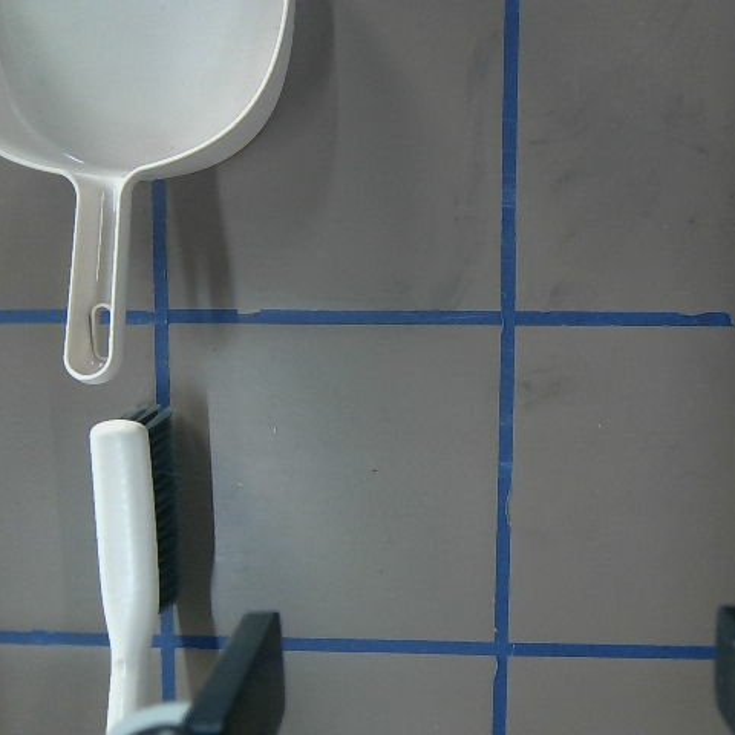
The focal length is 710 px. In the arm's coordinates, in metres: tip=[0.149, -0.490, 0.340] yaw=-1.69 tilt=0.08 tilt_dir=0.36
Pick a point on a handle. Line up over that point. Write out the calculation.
Handle: pixel (100, 241)
Where the gripper would land: (481, 440)
Offset right in the picture ≈ -0.230 m
Offset up in the picture ≈ 0.135 m
Picture right, in the arm's axes = (cos(yaw), sin(yaw)) = (cos(-1.69), sin(-1.69)) = (-0.119, -0.993)
Picture up, in the arm's axes = (-sin(yaw), cos(yaw)) = (0.993, -0.119)
Move = offset right * picture right + offset up * picture up = -0.230 * (-0.119, -0.993) + 0.135 * (0.993, -0.119) = (0.161, 0.212) m
New position = tip + move = (0.149, -0.490) + (0.161, 0.212) = (0.310, -0.278) m
Distance to move = sqrt(0.161^2 + 0.212^2) = 0.266 m
Lined up already (within 0.02 m)? 0.266 >= 0.02, so no
